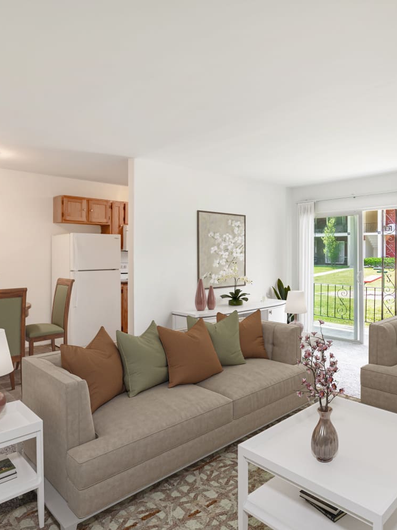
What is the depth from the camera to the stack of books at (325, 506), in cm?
171.9
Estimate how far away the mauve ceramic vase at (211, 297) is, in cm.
510.9
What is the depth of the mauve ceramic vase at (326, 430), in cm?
177.4
